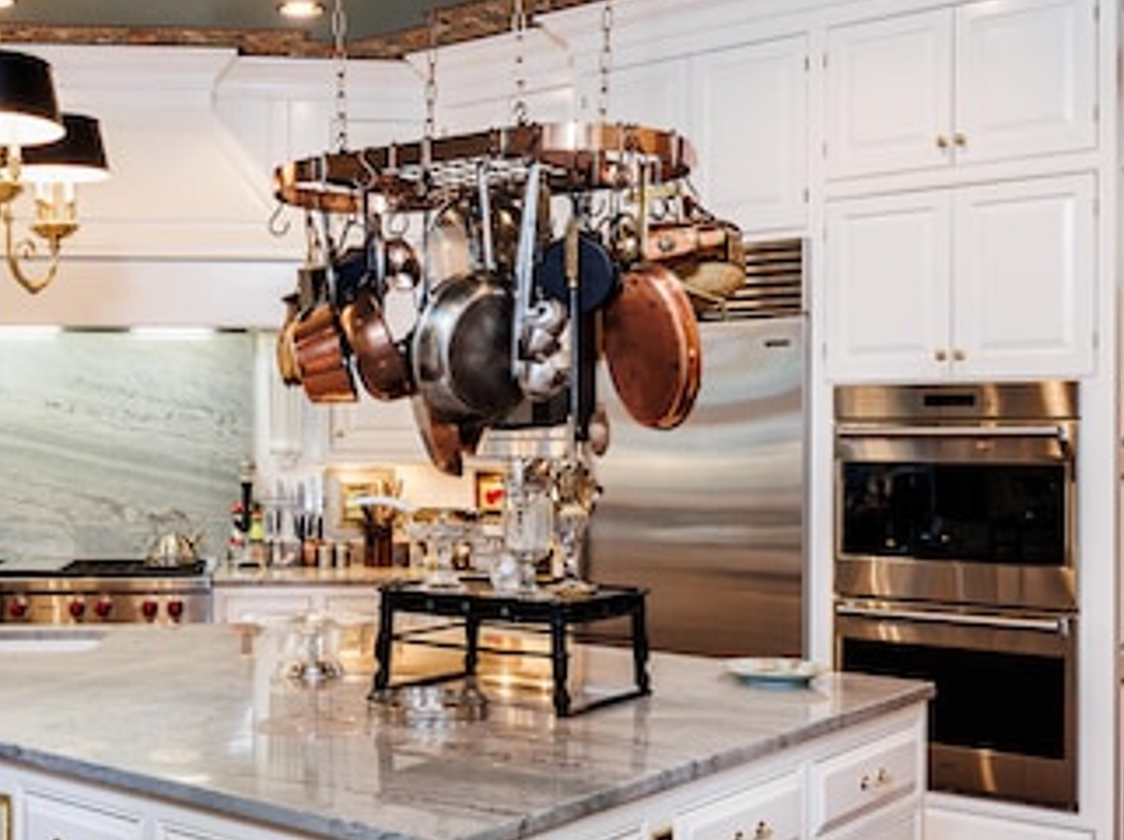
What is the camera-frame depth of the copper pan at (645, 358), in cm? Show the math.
Edge pixels: (651, 265), (650, 430)
Actual span across the view ≈ 28.3 cm
Span in pixels = √((651 − 650)² + (430 − 265)²) = 165 px
Focal length ≈ 1440 px
Distance from the camera = focal length × actual span / span in pixels = 1440 × 28.3 / 165 = 247.0 cm
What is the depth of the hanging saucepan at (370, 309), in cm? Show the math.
Edge pixels: (377, 215), (376, 401)
Actual span across the view ≈ 34.2 cm
Span in pixels = √((377 − 376)² + (401 − 215)²) = 186 px
Distance from the camera = focal length × actual span / span in pixels = 1440 × 34.2 / 186 = 264.8 cm
